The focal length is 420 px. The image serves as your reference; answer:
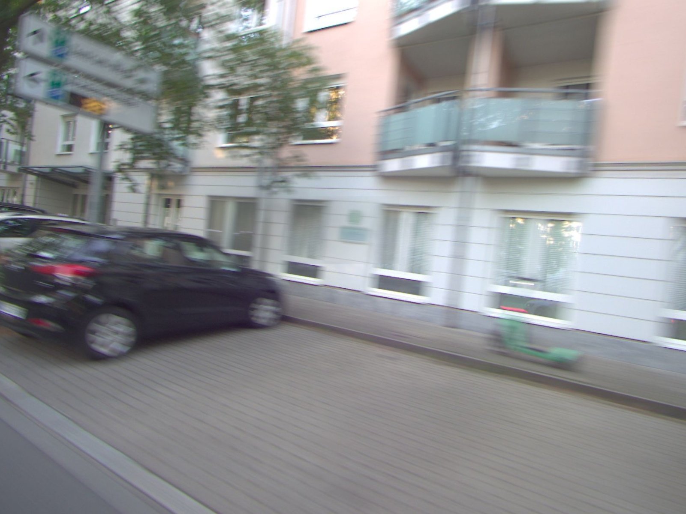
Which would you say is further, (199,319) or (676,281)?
(676,281)

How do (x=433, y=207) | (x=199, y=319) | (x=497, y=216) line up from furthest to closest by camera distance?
(x=433, y=207)
(x=497, y=216)
(x=199, y=319)

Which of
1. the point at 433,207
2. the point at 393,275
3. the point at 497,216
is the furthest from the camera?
the point at 393,275

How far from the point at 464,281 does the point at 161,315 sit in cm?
555

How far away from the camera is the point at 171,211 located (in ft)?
47.4

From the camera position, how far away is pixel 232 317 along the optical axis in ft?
21.1

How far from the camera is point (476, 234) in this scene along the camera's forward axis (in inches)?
325

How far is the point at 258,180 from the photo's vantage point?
11.7 m

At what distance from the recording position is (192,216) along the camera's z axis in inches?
532

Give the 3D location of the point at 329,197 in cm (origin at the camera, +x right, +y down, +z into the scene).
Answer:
(-30, -139, 1044)

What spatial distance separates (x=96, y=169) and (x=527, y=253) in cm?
1525

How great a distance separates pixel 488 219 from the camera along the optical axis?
8.12 m

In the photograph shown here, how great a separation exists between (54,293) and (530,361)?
5.88 meters

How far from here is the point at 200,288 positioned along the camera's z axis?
5.86 metres

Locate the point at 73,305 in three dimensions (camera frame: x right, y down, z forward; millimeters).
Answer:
(-2771, 487, 4559)

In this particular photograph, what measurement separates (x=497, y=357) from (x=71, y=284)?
540cm

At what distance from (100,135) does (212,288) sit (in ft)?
49.5

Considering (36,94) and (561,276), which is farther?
(561,276)

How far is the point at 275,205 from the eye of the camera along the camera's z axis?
11479 millimetres

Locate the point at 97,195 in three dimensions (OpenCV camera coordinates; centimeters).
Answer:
(-1083, -260, 1968)

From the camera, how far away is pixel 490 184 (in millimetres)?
8156

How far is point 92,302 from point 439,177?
6.55 meters
